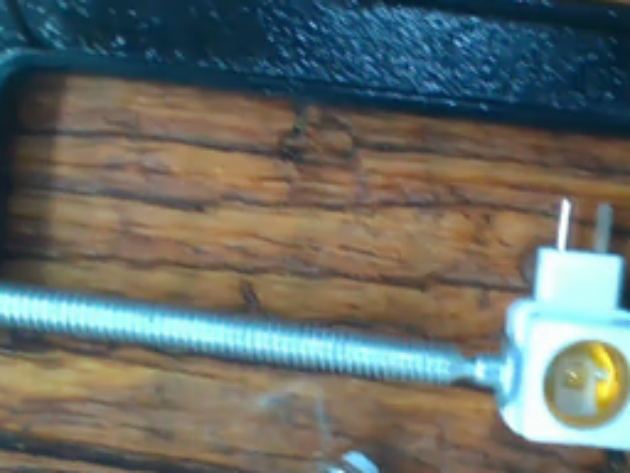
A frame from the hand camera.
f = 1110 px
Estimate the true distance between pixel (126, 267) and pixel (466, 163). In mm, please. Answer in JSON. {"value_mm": 122}
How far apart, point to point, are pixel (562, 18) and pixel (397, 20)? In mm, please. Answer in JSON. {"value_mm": 55}
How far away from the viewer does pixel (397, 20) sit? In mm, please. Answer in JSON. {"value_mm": 368}
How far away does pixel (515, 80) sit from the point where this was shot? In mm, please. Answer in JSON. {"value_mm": 366}
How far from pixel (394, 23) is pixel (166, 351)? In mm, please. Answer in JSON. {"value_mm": 137}
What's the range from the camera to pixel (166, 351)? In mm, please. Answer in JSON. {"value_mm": 391}
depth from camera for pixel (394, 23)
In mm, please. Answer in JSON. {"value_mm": 368}
